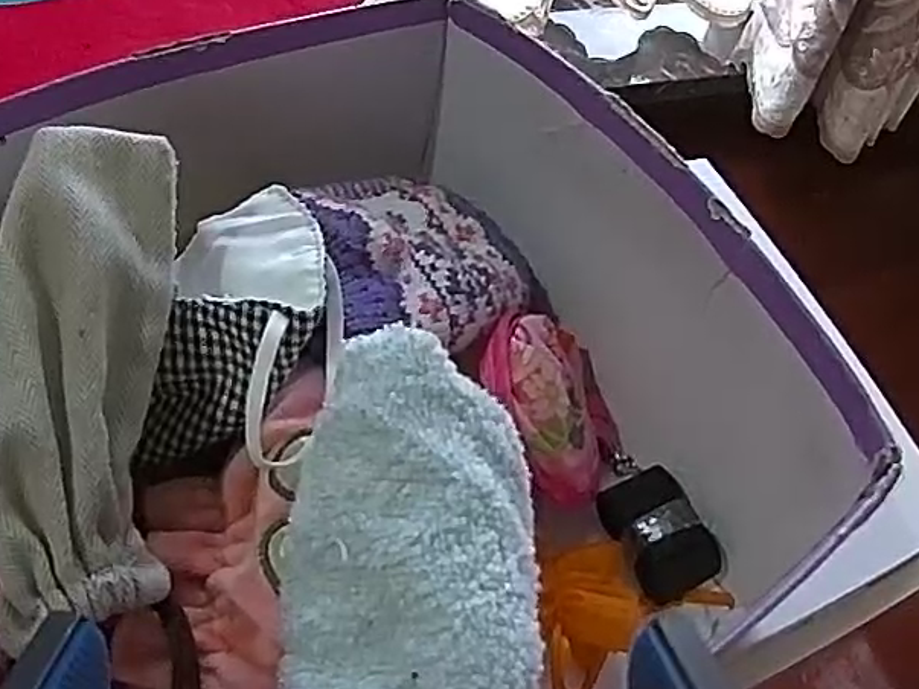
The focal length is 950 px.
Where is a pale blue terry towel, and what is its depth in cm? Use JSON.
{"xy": [412, 642], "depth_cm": 19.9}
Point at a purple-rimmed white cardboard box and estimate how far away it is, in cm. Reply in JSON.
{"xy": [724, 381], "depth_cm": 31.0}
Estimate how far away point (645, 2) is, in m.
1.221
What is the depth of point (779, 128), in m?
1.189
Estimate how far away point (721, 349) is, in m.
0.306
